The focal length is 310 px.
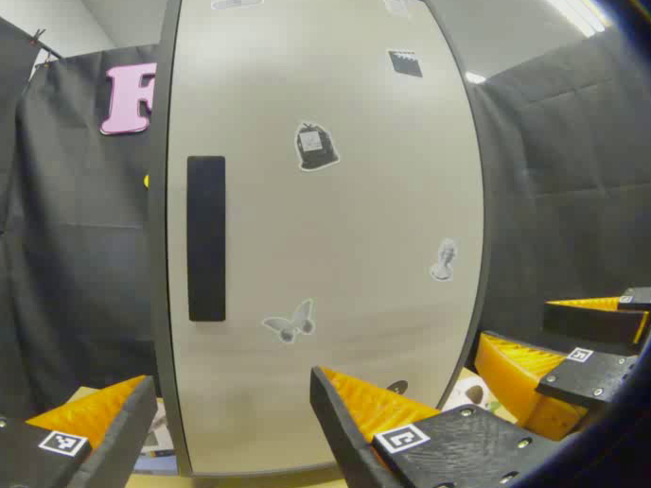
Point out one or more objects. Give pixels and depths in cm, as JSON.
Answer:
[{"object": "cabinet door", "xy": [325, 232], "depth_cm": 28.4}]

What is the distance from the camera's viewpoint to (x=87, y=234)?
72.2cm

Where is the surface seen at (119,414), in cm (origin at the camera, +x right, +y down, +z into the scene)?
(-7.6, 8.6, 8.6)

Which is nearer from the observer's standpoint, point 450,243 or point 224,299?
point 224,299

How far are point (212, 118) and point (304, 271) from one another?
180mm

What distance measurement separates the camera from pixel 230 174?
0.245 meters

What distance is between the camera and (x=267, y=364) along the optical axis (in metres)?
0.281

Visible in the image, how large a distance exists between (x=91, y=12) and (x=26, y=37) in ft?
5.166

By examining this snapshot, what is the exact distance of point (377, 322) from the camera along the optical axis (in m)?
0.321

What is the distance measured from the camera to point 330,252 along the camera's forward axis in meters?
0.289

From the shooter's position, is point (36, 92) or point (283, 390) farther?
point (36, 92)

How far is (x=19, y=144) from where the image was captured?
1.943ft

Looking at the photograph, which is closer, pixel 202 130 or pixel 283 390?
pixel 202 130

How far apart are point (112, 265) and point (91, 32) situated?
2704 mm

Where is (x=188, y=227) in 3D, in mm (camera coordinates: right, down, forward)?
(-115, -15, 236)

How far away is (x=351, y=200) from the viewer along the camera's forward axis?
291mm

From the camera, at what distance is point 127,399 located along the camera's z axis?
0.100 meters

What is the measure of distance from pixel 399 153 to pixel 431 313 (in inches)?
8.31
